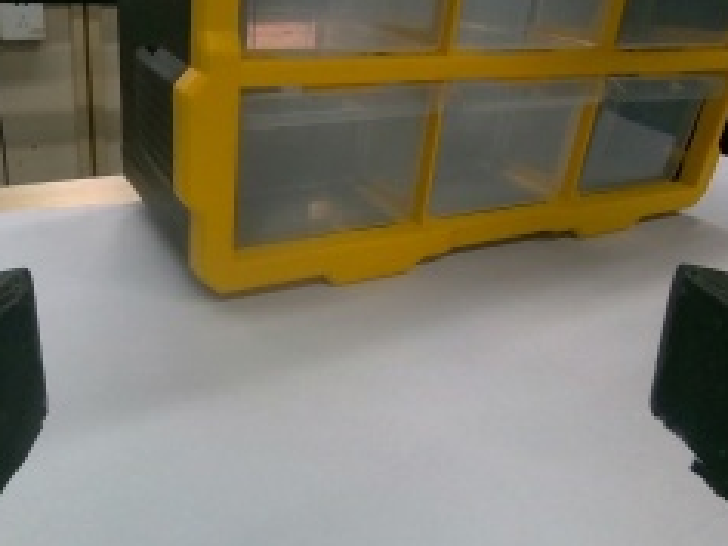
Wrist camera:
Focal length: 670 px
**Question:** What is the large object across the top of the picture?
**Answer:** It is a storage organizer with a yellow frame and clear plastic drawers.

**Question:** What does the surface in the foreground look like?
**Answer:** A smooth, plain white surface

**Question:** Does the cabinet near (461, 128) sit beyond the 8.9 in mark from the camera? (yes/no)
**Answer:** Yes.

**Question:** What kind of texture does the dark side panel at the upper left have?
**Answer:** Ridged, with parallel grooves

